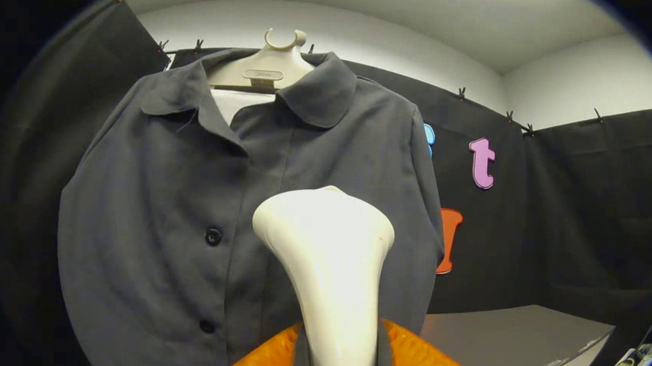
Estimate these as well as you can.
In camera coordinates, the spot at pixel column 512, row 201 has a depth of 113.6 cm.
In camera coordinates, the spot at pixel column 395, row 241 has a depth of 24.2 cm.
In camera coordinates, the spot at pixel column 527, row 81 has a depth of 182.4 cm.
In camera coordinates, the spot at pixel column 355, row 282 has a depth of 11.8 cm.
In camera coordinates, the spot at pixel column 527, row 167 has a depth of 125.0 cm.
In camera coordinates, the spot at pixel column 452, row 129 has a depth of 115.1 cm.
